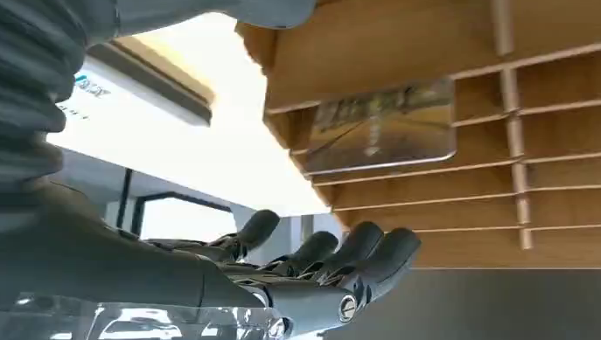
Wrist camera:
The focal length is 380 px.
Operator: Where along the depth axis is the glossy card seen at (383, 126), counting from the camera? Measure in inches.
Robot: 5.1 in
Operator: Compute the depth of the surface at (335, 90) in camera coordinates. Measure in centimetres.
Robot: 14.8 cm
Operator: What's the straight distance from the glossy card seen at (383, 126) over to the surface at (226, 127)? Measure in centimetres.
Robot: 25.4 cm
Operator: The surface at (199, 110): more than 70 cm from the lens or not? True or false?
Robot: False
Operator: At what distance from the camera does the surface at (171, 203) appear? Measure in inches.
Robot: 102.9 in
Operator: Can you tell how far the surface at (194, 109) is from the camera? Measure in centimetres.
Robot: 30.3 cm
